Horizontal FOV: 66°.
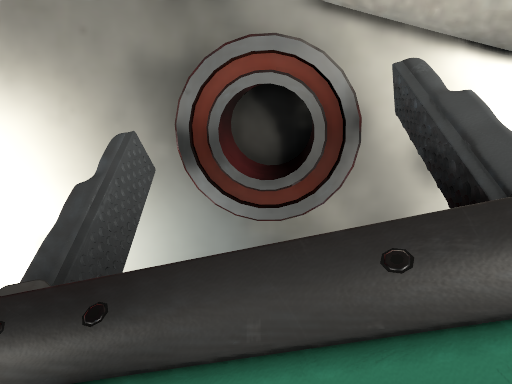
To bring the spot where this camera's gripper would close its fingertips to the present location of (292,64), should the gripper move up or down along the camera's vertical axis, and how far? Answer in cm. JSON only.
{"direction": "up", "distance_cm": 2.1}

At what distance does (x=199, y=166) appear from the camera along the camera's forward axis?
0.532ft

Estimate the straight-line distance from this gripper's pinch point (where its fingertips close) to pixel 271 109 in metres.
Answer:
0.033

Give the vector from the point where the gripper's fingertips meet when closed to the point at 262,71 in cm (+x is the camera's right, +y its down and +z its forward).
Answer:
(0.0, -1.8, -0.2)

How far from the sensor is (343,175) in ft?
0.510

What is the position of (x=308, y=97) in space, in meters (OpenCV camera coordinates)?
(0.020, -0.036, 0.149)

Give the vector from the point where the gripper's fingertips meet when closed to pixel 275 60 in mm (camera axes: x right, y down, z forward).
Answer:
(5, -23, -2)

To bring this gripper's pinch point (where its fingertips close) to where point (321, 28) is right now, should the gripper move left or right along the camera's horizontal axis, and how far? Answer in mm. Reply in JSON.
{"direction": "right", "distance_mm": 26}

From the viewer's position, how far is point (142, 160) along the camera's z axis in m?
0.152

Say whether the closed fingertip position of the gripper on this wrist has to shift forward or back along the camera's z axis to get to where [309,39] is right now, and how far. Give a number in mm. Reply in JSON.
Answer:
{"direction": "forward", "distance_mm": 21}

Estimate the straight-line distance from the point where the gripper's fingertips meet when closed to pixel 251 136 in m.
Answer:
0.035

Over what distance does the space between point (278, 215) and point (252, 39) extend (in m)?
0.069

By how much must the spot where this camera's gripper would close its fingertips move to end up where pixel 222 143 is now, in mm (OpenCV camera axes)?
(-16, 7, 11)

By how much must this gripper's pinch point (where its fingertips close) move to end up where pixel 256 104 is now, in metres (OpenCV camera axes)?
(-0.002, -0.013, 0.031)

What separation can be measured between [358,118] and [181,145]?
70 millimetres

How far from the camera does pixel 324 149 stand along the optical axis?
0.154 m

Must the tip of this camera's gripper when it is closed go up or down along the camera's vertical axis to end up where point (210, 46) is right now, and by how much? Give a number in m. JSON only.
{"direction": "up", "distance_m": 0.038}

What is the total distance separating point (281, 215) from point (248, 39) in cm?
7.0

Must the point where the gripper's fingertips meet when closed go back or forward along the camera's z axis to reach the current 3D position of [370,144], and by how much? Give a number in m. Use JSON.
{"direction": "forward", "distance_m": 0.030}

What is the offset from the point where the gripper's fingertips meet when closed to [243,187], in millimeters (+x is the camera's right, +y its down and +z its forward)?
(-8, 25, 13)
